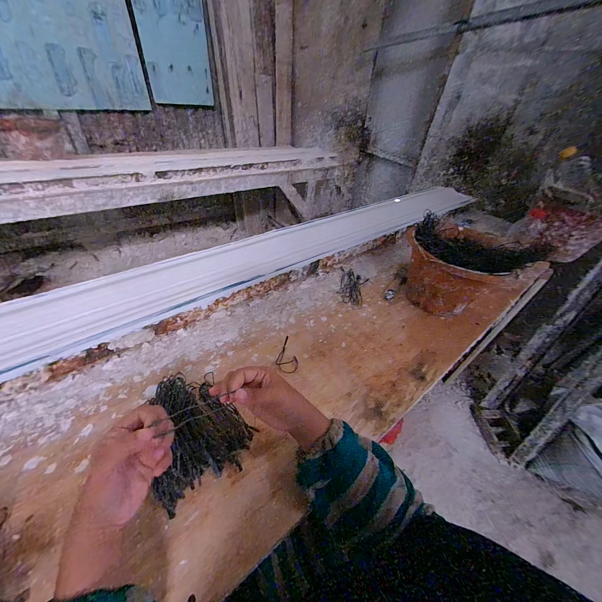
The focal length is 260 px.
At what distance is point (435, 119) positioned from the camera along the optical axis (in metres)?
1.405

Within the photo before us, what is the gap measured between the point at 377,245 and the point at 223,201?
193.7cm

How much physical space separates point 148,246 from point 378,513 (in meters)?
2.414

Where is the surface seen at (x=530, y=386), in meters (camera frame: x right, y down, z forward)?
(1.035, 0.386, 1.162)

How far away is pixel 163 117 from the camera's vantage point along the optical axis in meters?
1.871

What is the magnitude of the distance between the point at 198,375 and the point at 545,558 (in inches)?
51.34

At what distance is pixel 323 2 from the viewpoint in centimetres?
167.9

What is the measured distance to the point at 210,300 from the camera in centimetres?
54.5

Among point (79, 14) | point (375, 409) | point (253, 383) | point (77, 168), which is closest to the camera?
point (253, 383)

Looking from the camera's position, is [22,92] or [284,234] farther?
[22,92]

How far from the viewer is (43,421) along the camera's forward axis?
389mm

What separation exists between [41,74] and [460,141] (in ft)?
7.557

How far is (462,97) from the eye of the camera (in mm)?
1309

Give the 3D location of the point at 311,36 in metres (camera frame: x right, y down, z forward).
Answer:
(0.073, -1.900, 1.854)

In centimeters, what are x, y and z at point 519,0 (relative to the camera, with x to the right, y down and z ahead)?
(87.1, -119.7, 102.7)

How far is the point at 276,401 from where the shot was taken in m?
0.338

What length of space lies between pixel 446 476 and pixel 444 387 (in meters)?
0.428

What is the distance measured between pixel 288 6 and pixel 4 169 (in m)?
2.031

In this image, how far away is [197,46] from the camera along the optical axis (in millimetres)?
1750

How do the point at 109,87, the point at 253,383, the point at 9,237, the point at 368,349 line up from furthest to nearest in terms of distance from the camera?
the point at 9,237
the point at 109,87
the point at 368,349
the point at 253,383

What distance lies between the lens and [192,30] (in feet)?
5.538

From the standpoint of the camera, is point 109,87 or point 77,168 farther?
point 109,87

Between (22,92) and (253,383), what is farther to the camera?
(22,92)
